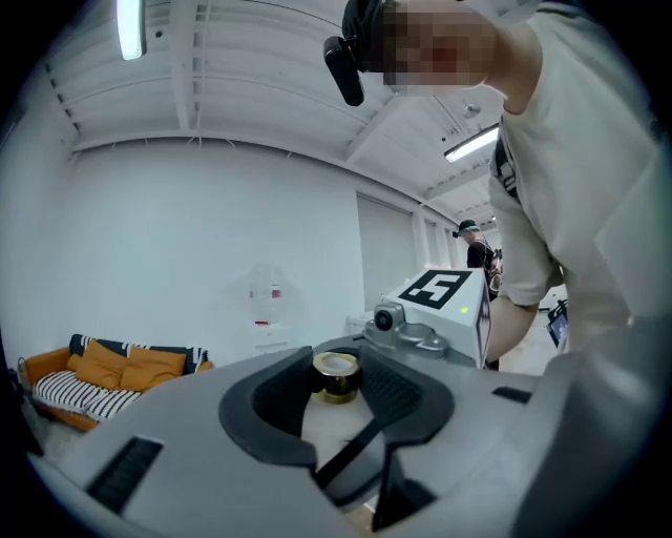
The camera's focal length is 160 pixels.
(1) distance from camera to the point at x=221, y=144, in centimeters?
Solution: 132 cm
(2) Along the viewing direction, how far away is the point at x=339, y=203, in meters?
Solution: 1.99 m
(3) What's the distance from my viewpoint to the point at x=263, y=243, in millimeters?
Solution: 1464 mm
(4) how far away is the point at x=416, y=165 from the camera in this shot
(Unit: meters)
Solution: 2.15 m
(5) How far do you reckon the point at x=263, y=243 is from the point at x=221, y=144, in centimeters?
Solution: 136 cm
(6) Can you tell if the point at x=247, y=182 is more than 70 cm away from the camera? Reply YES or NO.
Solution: YES
